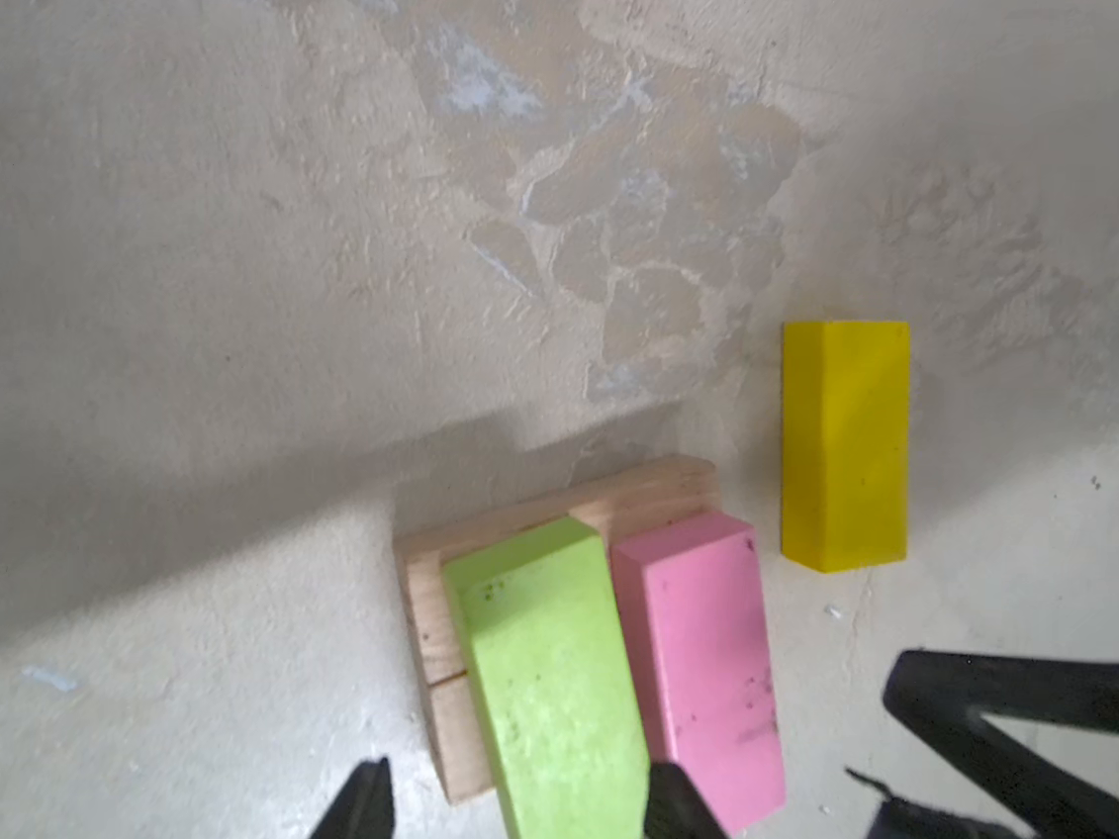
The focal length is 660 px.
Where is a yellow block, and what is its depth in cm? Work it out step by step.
Position in the image: (845, 361)
Endpoints: (844, 569), (846, 322)
Apparent size = √((846 − 844)² + (569 − 322)²) = 247 px
Actual size ≈ 6.0 cm
Distance from the camera = focal length × actual size ÷ apparent size = 660 × 6.0 ÷ 247 = 16.0 cm
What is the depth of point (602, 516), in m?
0.15
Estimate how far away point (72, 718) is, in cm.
12.4
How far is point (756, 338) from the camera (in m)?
0.18
